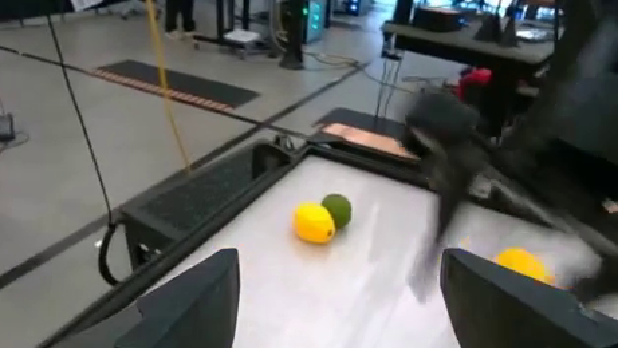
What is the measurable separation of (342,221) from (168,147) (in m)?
2.15

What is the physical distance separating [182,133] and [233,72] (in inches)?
49.63

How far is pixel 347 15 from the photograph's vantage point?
570.4 cm

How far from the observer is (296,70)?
158.32 inches

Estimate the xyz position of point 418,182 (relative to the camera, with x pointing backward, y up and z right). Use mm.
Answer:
(-769, -16, 193)

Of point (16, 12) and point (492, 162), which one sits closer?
point (492, 162)

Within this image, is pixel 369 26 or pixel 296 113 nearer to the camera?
pixel 296 113

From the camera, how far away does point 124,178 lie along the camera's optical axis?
2.24 meters

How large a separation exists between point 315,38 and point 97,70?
2379 mm

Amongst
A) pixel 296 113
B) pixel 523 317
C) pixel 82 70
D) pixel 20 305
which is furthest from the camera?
pixel 82 70

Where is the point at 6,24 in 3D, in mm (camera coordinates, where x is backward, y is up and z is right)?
(-4465, 1537, -3117)

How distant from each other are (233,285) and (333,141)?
0.78m

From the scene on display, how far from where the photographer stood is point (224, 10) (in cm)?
470.7

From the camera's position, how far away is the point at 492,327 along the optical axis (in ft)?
0.27

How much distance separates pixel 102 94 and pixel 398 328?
3.24 m

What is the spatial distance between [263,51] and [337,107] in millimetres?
1430

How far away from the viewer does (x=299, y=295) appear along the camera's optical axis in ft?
1.70

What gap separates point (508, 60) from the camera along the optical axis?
3.808 feet

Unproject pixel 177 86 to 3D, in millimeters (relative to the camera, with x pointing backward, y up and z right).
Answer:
(-3429, 686, -1031)

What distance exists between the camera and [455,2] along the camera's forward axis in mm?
1318

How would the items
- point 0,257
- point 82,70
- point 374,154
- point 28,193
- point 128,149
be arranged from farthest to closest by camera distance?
1. point 82,70
2. point 128,149
3. point 28,193
4. point 0,257
5. point 374,154

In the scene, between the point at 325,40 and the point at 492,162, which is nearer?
the point at 492,162

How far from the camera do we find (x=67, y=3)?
15.998ft
